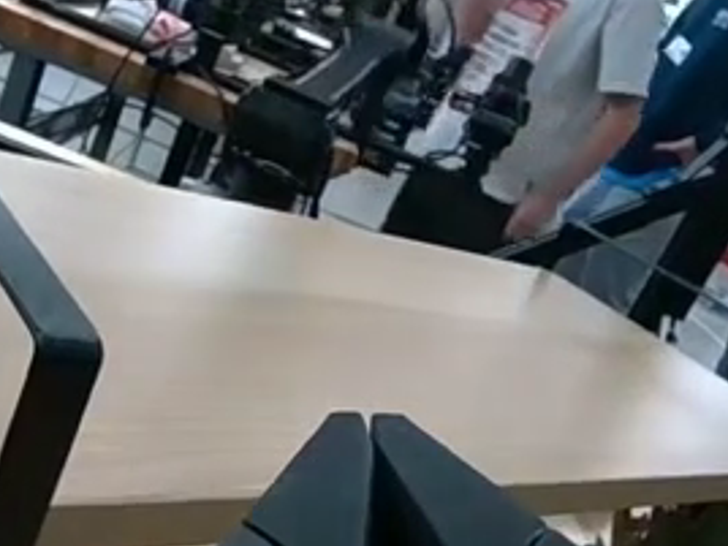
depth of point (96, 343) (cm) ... 13.0
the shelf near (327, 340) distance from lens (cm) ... 27.3
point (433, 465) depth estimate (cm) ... 8.8
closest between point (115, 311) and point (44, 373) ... point (44, 373)
